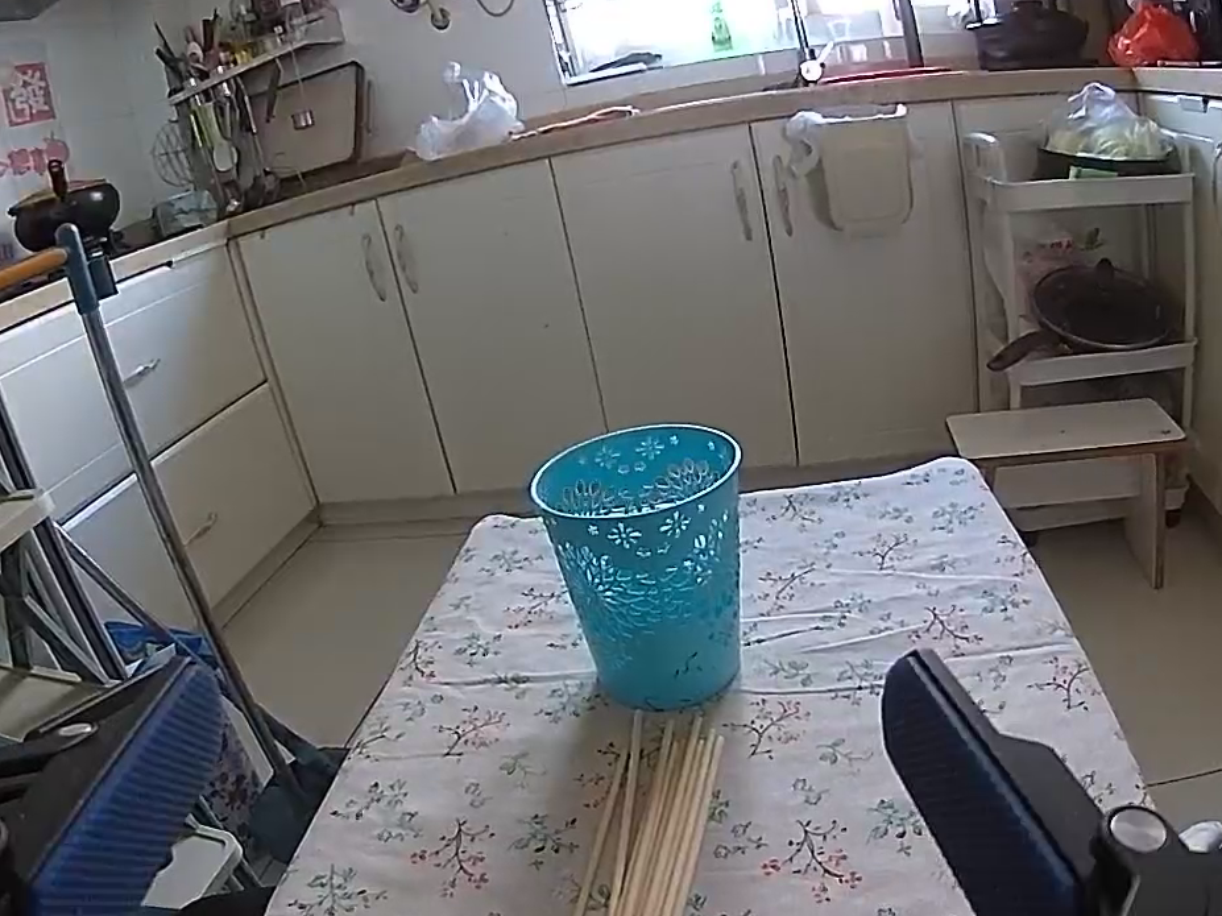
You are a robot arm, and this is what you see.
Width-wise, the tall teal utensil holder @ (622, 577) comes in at 11 cm.
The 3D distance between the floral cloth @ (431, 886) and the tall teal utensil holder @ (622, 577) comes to 21 cm.
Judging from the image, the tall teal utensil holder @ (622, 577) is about 19 cm long.
